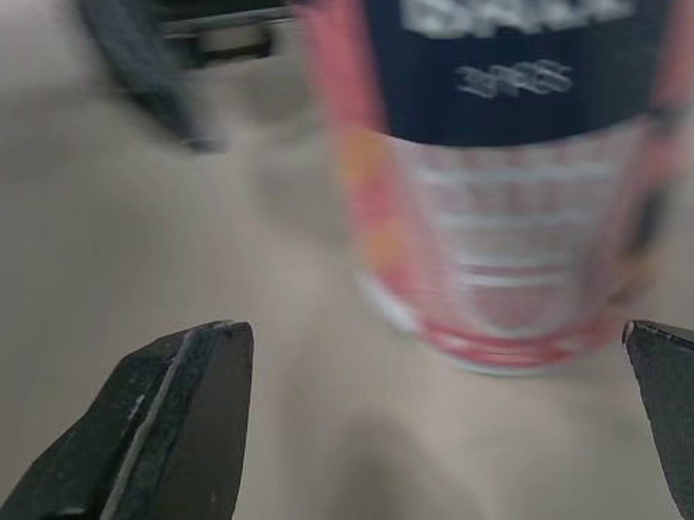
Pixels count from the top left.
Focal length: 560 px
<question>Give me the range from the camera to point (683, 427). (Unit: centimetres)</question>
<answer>Point (683, 427) sits about 7.8 centimetres away.</answer>
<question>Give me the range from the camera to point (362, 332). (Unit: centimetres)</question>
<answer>Point (362, 332) sits about 13.4 centimetres away.</answer>
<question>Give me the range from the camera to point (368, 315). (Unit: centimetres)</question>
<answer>Point (368, 315) sits about 13.6 centimetres away.</answer>
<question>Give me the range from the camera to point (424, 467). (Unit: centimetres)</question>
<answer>Point (424, 467) sits about 11.1 centimetres away.</answer>
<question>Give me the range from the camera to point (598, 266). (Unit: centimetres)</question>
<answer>Point (598, 266) sits about 9.9 centimetres away.</answer>
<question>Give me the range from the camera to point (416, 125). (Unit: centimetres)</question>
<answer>Point (416, 125) sits about 8.4 centimetres away.</answer>
